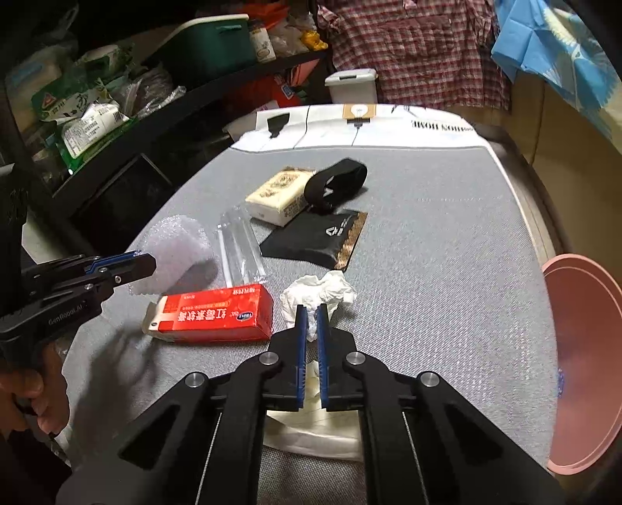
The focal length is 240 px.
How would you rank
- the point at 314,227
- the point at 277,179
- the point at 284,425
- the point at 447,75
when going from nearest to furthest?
the point at 284,425 < the point at 314,227 < the point at 277,179 < the point at 447,75

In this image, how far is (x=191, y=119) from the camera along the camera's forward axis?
49.2 centimetres

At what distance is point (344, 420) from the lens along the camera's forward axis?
0.287ft

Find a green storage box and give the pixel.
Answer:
(210, 42)

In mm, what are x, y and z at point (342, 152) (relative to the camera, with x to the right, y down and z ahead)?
(45, -145, 313)

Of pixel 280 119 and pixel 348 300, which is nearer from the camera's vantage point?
pixel 348 300

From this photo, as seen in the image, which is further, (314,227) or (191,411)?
(314,227)

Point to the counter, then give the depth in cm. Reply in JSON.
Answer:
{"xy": [446, 249], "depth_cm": 16.8}

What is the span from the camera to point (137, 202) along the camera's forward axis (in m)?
0.406

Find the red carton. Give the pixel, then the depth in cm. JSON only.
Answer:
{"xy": [218, 314], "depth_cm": 15.3}

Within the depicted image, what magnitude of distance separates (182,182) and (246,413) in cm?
58.3

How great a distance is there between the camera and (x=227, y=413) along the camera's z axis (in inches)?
2.02

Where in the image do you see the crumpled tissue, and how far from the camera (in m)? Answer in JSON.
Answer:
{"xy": [317, 291], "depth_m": 0.137}

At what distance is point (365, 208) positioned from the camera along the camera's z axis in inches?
8.82

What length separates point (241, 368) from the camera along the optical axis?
0.234 feet

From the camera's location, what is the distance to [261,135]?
427 mm

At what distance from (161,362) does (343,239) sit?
0.619 ft

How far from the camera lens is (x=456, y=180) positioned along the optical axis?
21.6 cm

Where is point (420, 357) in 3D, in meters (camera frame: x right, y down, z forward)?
(0.066, 0.062, 0.124)

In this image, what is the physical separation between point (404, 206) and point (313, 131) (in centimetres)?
25.5

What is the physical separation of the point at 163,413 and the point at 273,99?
2.674 ft
